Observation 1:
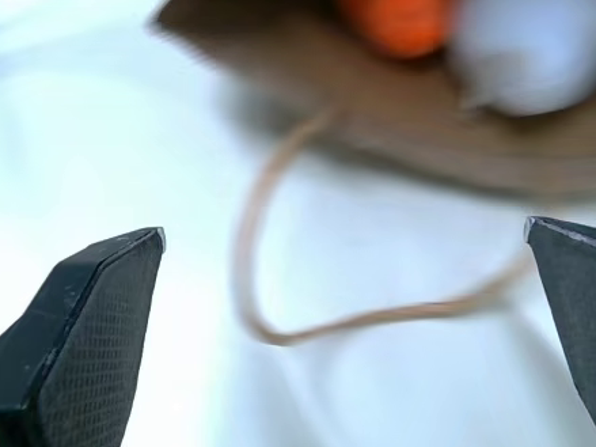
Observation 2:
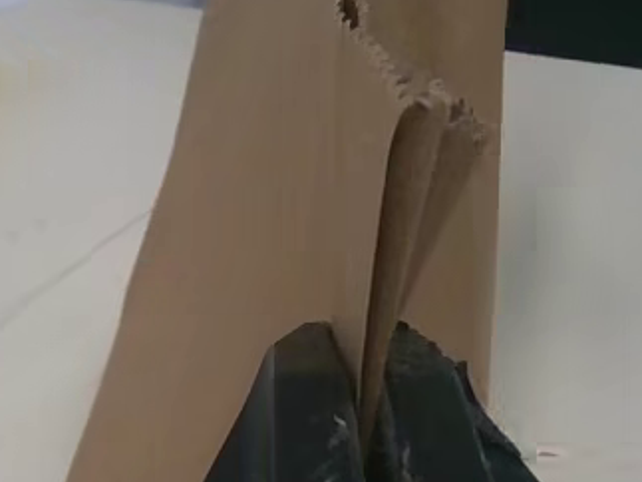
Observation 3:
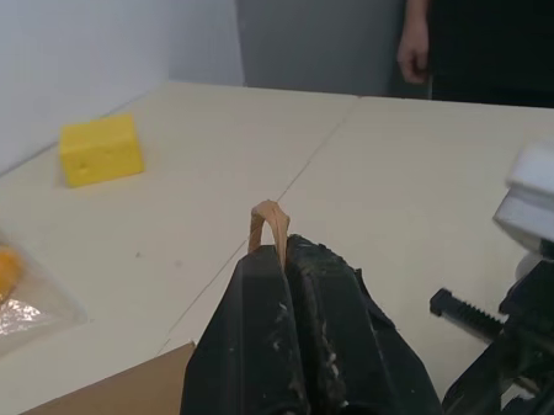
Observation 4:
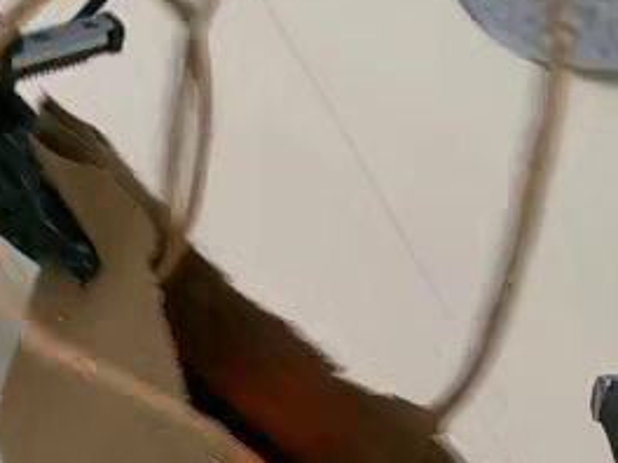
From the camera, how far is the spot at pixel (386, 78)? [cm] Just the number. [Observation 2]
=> 7.2
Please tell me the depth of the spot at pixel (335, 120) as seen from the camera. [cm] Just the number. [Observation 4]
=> 59.7
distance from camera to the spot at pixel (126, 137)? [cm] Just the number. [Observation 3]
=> 63.1
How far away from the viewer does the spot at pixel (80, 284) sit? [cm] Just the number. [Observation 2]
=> 38.2
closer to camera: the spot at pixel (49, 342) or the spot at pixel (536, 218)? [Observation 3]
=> spot at pixel (536, 218)
